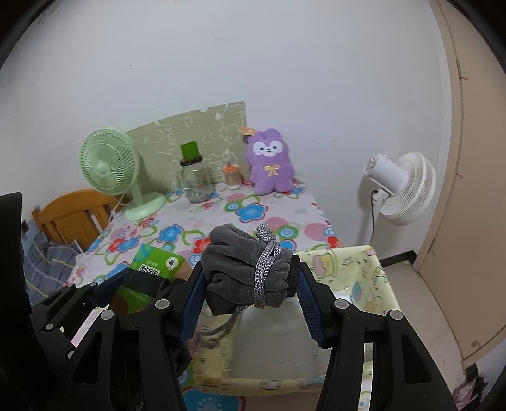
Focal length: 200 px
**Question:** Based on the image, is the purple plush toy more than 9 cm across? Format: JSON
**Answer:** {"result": true}

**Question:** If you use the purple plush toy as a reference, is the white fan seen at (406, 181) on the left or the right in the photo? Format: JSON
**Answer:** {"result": "right"}

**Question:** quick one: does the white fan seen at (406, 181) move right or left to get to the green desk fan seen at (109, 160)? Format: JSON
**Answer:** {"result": "left"}

